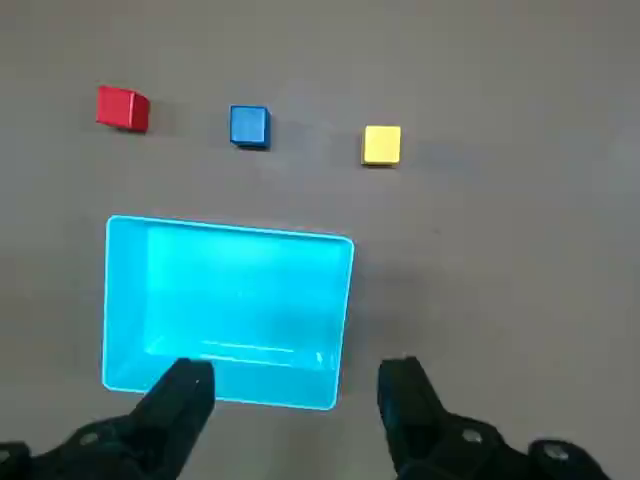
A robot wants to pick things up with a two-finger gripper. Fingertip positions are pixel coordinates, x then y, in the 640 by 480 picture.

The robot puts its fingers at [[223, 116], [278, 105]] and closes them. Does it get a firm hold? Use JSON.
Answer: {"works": true}

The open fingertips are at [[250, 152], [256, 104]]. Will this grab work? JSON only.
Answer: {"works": true}

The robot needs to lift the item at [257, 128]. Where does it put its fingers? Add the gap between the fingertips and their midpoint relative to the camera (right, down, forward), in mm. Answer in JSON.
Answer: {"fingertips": [[228, 128], [276, 129]], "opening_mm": 71, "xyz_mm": [-102, -167, 560]}

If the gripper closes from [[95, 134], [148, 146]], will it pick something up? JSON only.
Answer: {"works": false, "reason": "misses"}

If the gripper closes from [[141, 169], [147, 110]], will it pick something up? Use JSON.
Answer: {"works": false, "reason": "finger_hits_object"}

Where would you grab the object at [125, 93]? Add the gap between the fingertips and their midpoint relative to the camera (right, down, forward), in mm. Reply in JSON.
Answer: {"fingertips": [[111, 135], [141, 87]], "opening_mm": 82, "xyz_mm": [-284, -193, 556]}

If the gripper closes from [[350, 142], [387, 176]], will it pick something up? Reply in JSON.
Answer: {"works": false, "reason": "slips"}

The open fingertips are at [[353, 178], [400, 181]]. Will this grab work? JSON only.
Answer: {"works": false, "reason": "misses"}

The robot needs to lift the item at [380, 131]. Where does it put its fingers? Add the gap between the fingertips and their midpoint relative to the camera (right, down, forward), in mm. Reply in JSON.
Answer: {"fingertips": [[355, 146], [402, 148]], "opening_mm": 68, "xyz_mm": [82, -141, 563]}

